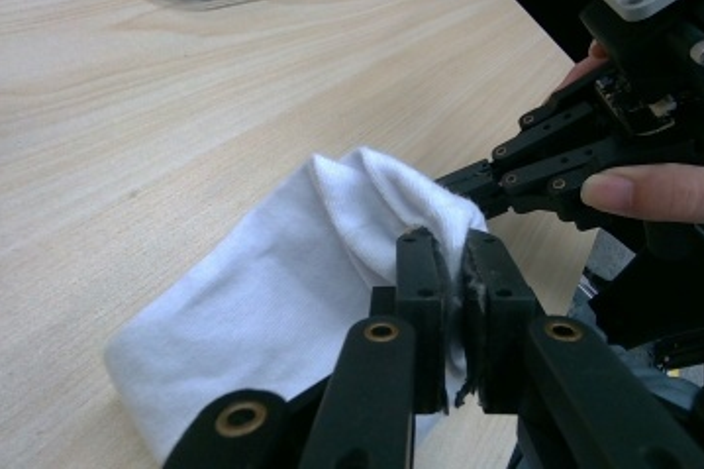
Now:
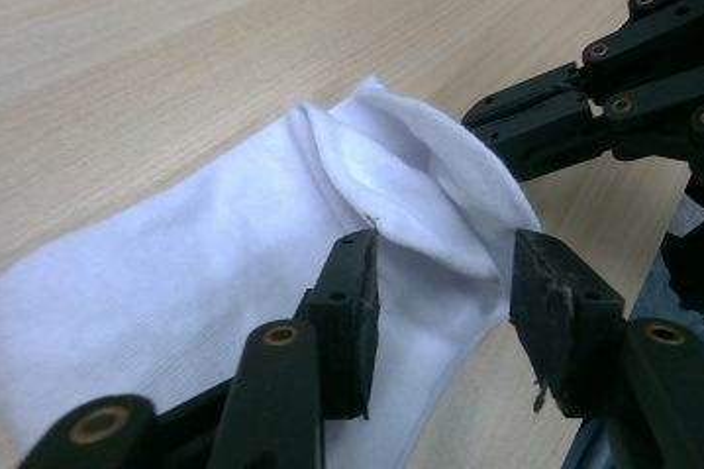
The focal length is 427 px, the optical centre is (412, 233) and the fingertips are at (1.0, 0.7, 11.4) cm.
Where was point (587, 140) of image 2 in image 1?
[495, 201]
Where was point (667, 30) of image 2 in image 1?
[540, 138]
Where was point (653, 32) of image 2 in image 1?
[532, 139]
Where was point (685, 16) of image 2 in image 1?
[549, 130]
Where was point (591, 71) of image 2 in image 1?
[497, 164]
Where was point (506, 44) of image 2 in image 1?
[445, 143]
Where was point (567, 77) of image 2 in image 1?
[482, 168]
